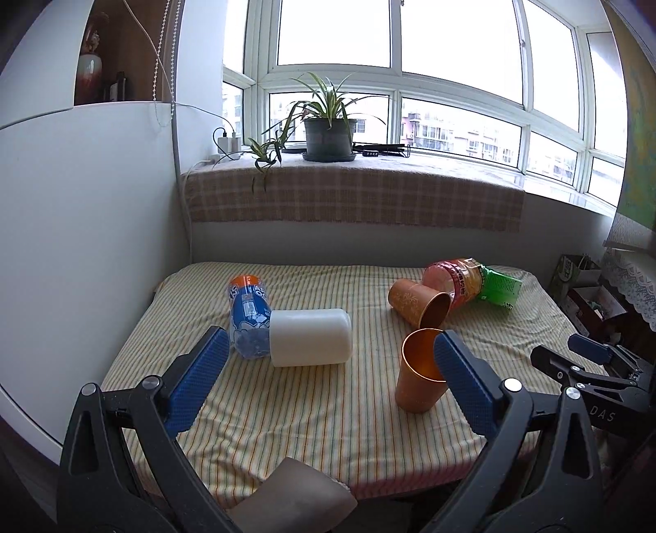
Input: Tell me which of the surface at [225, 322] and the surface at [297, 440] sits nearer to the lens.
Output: surface at [297, 440]
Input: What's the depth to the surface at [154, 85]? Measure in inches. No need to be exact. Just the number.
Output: 15
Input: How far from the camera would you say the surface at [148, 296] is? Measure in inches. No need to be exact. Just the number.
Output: 18
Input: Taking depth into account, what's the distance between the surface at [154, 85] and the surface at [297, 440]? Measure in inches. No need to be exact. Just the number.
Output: 29
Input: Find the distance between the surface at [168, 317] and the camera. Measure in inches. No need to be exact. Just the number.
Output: 14
